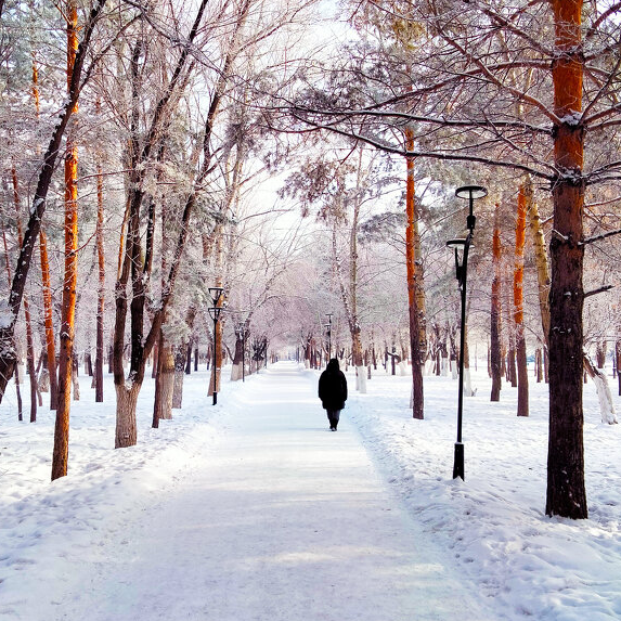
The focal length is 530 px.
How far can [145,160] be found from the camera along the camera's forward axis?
8.14 m

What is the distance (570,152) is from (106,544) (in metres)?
5.90

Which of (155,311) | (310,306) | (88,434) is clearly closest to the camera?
(155,311)

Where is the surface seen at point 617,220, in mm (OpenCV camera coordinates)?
(4376, -1298, 7845)

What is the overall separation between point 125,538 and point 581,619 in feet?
12.3

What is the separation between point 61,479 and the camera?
7.22 meters

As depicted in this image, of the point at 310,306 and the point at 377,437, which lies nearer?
the point at 377,437

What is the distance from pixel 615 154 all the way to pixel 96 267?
1753 centimetres

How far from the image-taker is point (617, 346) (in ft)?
85.4

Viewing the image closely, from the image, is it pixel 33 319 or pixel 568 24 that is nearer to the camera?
pixel 568 24

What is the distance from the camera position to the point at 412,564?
175 inches

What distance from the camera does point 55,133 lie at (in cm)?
558

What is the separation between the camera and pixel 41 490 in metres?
6.99

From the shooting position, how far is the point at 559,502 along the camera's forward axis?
5.66 meters

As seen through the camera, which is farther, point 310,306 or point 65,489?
point 310,306

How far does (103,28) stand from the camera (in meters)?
5.90

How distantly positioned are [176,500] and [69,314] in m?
3.33

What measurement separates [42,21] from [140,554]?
21.6 ft

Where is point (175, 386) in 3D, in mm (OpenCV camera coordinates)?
(-4491, 2487, 17208)

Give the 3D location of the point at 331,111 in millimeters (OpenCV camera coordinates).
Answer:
(195, -2000, 5283)

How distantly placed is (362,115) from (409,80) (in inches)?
25.8

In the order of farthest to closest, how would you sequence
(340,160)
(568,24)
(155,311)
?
(155,311) > (340,160) > (568,24)

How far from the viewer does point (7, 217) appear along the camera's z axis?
7.92 m
